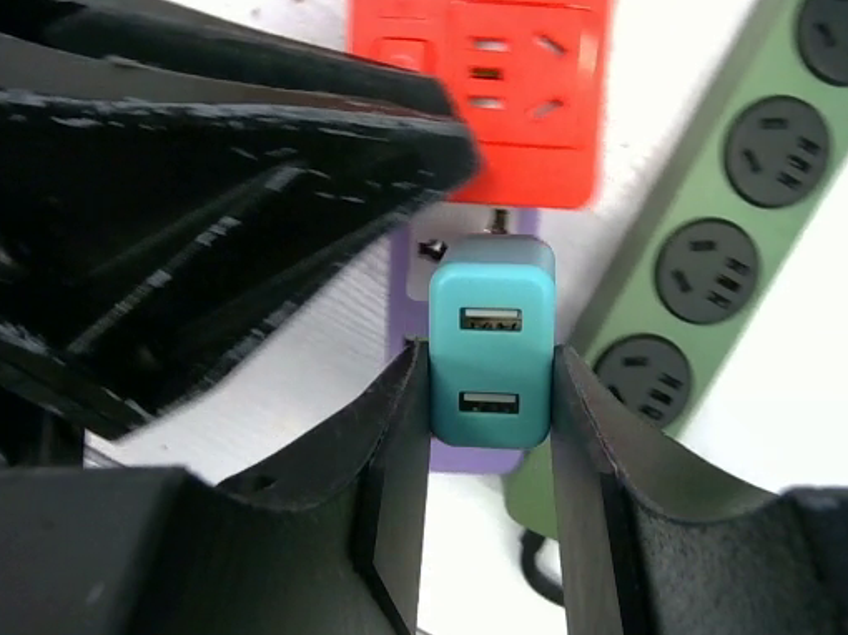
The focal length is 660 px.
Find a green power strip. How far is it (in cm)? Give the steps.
Position in the image: (752, 175)
Edges: (702, 103), (833, 179)
Size in the image = √((833 − 702)² + (179 − 103)²) = 151 px
Physical size ≈ 5.1 cm
Distance from the camera = focal length × physical size ÷ size in the image = 660 × 5.1 ÷ 151 = 22.3 cm
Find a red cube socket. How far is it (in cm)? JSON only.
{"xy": [484, 60], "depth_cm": 14.6}
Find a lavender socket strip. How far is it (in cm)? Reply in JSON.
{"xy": [411, 291], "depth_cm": 21.7}
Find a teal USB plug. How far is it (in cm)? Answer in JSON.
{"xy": [489, 349], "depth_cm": 13.4}
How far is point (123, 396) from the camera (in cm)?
11.4
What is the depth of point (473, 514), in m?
0.26
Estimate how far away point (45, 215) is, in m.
0.10
